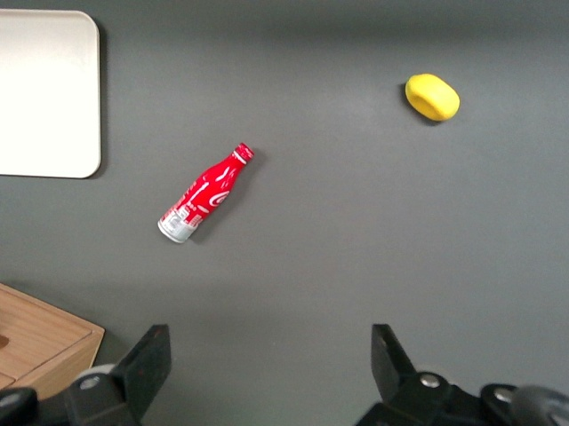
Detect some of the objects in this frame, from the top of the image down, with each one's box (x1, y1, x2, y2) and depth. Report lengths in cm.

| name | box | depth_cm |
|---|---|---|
| white tray | [0, 9, 100, 178] | 57.4 |
| yellow lemon | [405, 74, 460, 122] | 51.0 |
| red bottle | [157, 143, 254, 243] | 52.5 |
| wooden box | [0, 284, 104, 398] | 52.1 |

